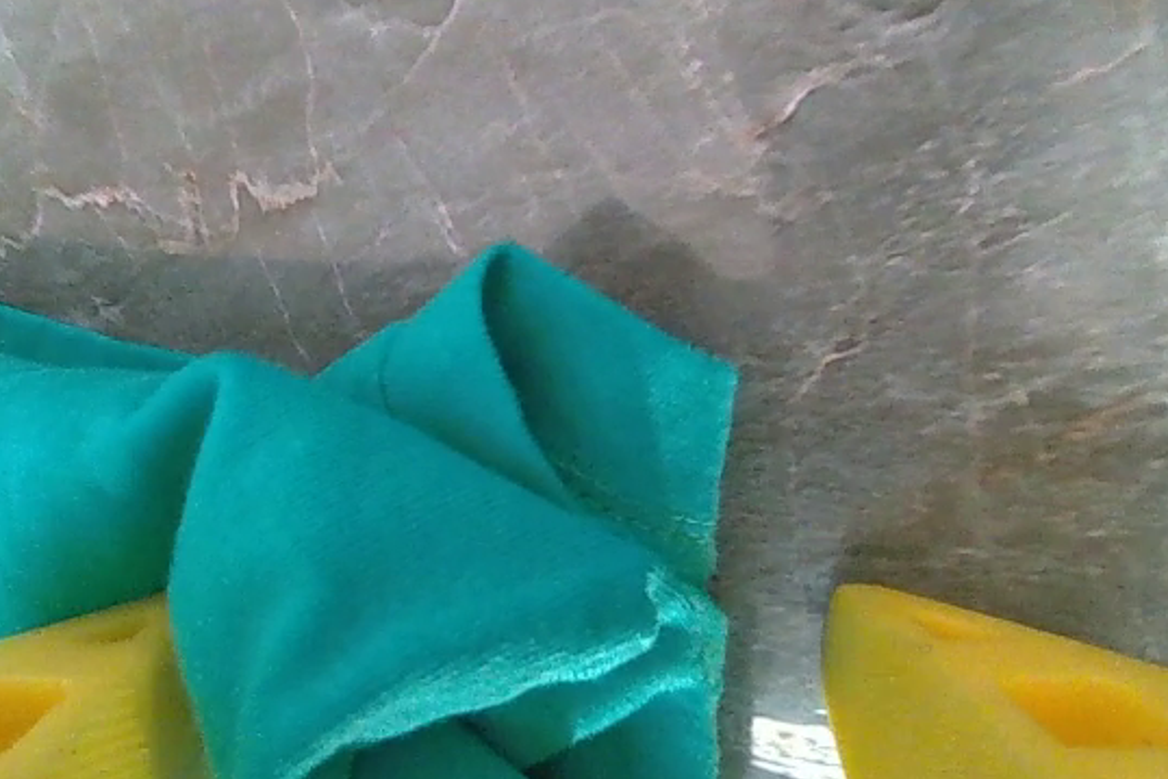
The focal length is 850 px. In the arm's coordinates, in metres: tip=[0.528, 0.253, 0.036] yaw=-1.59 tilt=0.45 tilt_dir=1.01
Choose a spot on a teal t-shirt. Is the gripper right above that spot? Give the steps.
Teal t-shirt: at (389, 578)
Going straight down, the gripper lands at: (529, 626)
Gap right in the image ≈ -0.001 m
Gap up in the image ≈ 0.020 m
Image right, in the arm's axes = (cos(yaw), sin(yaw)) = (cos(-1.59), sin(-1.59)) = (-0.019, -1.000)
Image up, in the arm's axes = (-sin(yaw), cos(yaw)) = (1.000, -0.019)
Move = gap right * image right + gap up * image up = -0.001 * (-0.019, -1.000) + 0.020 * (1.000, -0.019) = (0.020, 0.001) m
Target = tip + move = (0.528, 0.253) + (0.020, 0.001) = (0.548, 0.254) m
Length of the move = sqrt(0.020^2 + 0.001^2) = 0.02002 m
Lined up (within 0.02 m)? 0.02002 >= 0.02, so no
